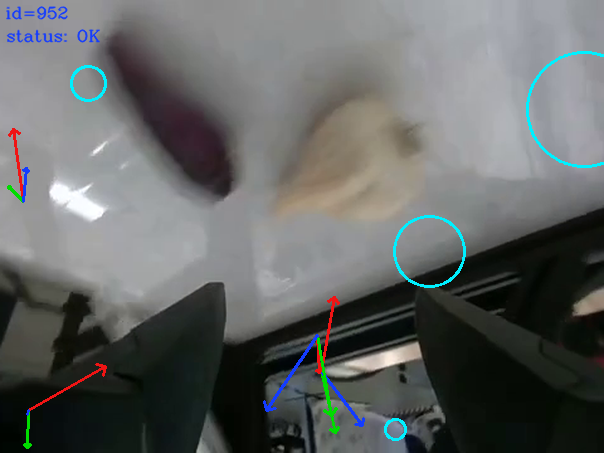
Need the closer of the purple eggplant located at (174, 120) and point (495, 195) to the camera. the purple eggplant located at (174, 120)
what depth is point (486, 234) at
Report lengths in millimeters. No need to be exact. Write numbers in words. two hundred twenty-seven millimetres
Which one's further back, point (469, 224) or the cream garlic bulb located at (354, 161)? point (469, 224)
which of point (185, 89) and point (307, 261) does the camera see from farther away point (307, 261)
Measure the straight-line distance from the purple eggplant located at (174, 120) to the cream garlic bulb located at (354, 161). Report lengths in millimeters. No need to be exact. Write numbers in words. fifty-eight millimetres
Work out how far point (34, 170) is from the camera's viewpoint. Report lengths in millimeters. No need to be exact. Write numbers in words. one hundred fifty-four millimetres
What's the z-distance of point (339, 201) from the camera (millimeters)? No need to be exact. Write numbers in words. one hundred thirty-five millimetres
